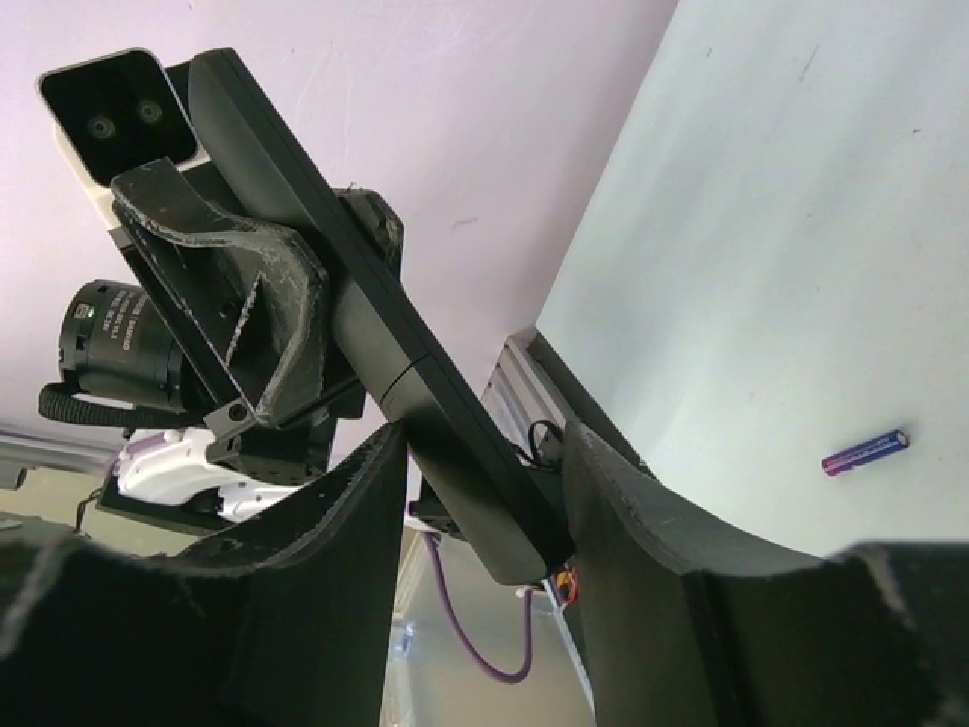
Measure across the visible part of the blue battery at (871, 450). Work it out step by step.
True span ≈ 4.4 cm
Edge pixels: (823, 469), (907, 437)
Apparent span = √((907 − 823)² + (469 − 437)²) = 90 px
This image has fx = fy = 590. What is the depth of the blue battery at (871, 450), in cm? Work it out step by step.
Depth = focal length × true span ÷ apparent span = 590 × 4.4 ÷ 90 = 28.8 cm
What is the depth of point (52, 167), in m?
0.602
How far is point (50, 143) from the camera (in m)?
0.593
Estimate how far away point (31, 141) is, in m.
0.589
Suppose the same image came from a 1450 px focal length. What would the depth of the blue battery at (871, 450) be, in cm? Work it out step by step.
Depth = focal length × true span ÷ apparent span = 1450 × 4.4 ÷ 90 = 70.9 cm
